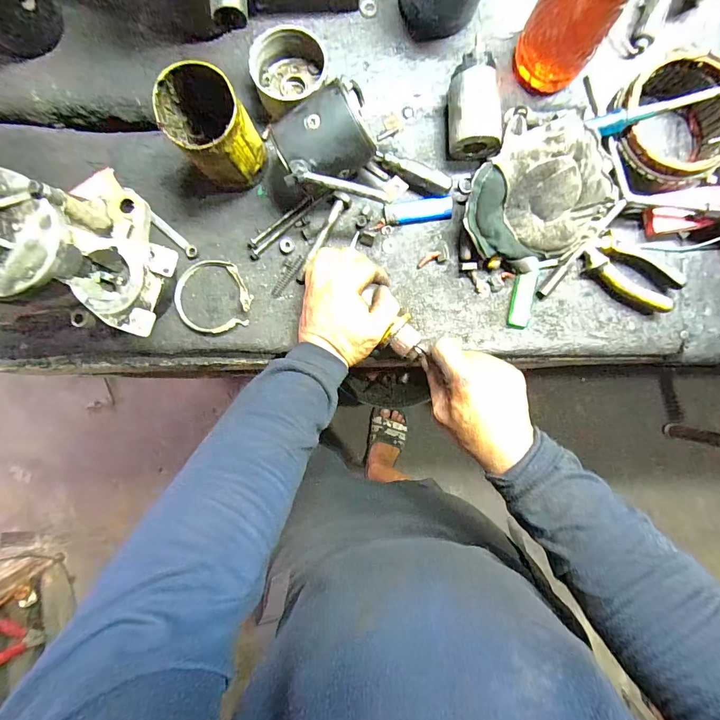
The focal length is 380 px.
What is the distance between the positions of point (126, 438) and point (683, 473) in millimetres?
1776

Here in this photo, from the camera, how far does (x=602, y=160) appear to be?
388 mm

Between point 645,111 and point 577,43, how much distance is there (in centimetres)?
9.5

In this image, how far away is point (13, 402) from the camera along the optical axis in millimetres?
1113

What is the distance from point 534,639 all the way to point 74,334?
1.724 feet

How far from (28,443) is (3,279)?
3.730 feet

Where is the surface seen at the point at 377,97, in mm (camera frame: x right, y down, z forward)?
(21, -305, 440)

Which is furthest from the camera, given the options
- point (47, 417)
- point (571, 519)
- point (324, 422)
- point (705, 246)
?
point (47, 417)

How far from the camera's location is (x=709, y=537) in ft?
4.03

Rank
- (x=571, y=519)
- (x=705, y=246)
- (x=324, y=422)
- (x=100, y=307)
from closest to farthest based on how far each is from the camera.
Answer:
(x=100, y=307)
(x=571, y=519)
(x=324, y=422)
(x=705, y=246)

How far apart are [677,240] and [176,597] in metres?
0.59

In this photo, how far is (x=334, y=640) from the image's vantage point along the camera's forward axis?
24.2 centimetres

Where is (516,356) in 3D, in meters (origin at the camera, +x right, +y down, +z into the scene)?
(0.189, -0.004, 0.459)

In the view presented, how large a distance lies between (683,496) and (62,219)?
1.70 meters

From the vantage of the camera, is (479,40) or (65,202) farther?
(479,40)

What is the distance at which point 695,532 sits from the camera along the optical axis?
4.063 feet

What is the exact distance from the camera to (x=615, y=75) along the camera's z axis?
1.445 feet

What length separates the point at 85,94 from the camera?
437mm

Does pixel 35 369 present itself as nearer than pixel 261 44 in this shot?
No

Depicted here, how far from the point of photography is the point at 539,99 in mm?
439

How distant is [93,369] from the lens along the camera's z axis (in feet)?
1.53

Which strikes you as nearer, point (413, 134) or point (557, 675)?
point (557, 675)

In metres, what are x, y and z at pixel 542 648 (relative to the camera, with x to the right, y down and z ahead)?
(0.116, 0.183, 0.241)
